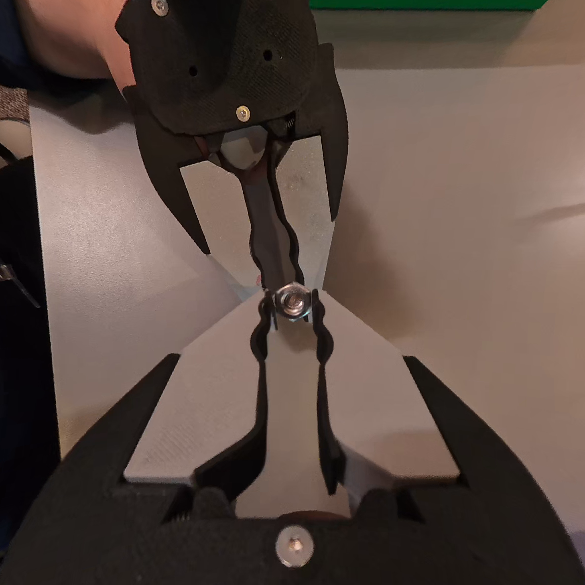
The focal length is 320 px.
camera-to-point column 413, row 32 distance: 0.29 meters
the nut @ column 292, row 305 observed depth: 0.15 meters
farther of point column 490, row 462 and point column 35, row 5: Point column 35, row 5
distance from point column 490, row 462 to the nut @ column 292, row 305: 0.10 meters
